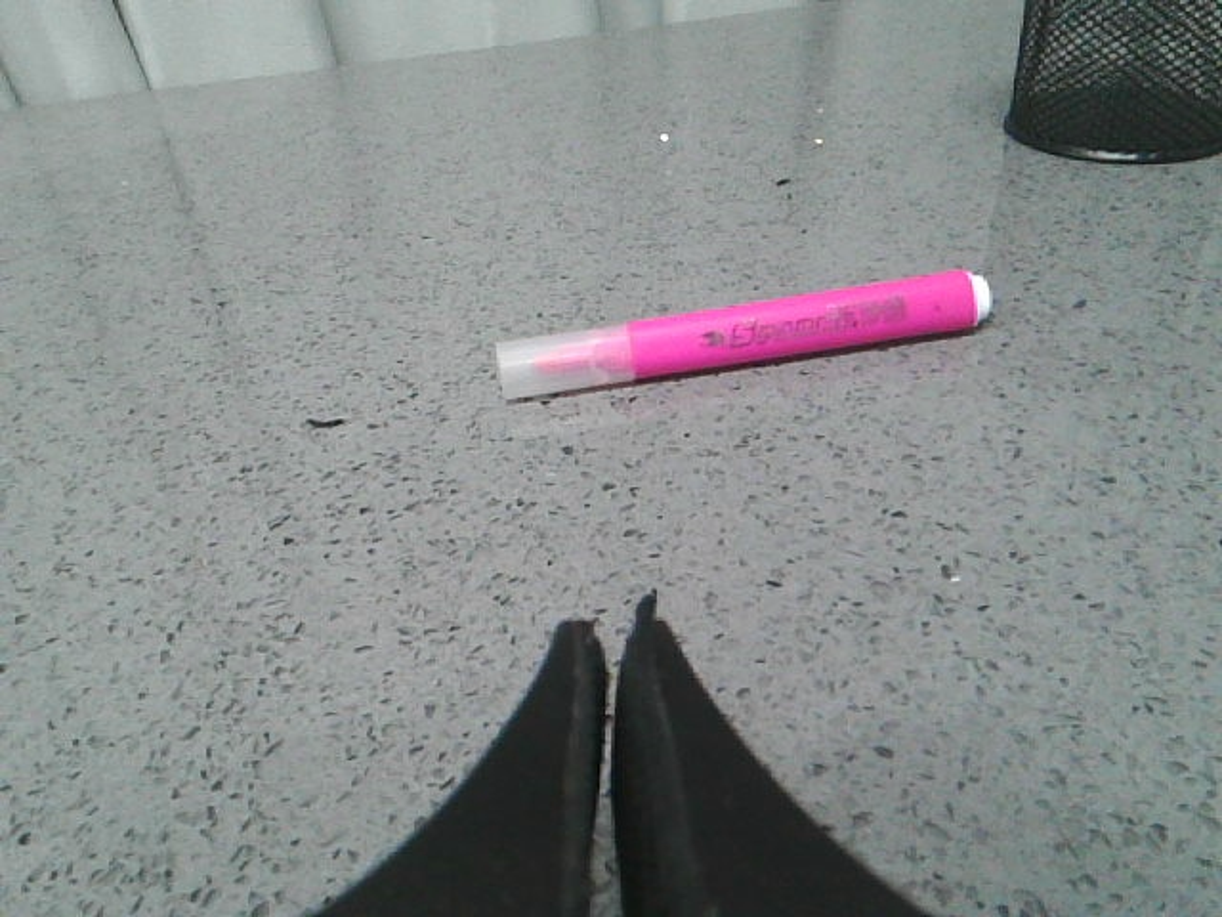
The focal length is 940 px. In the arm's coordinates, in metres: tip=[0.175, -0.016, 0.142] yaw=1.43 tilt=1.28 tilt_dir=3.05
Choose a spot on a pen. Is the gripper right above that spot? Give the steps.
Pen: at (951, 300)
Where the gripper would land: (649, 867)
Error right in the picture ≈ 0.085 m
Error up in the picture ≈ 0.143 m
Picture right, in the arm's axes = (cos(yaw), sin(yaw)) = (cos(1.43), sin(1.43)) = (0.140, 0.990)
Picture up, in the arm's axes = (-sin(yaw), cos(yaw)) = (-0.990, 0.140)
Move = error right * picture right + error up * picture up = 0.085 * (0.140, 0.990) + 0.143 * (-0.990, 0.140) = (-0.130, 0.104) m
New position = tip + move = (0.175, -0.016) + (-0.130, 0.104) = (0.045, 0.088) m
Length of the move = sqrt((-0.130)^2 + 0.104^2) = 0.166 m
Lined up (within 0.02 m)? 0.166 >= 0.02, so no
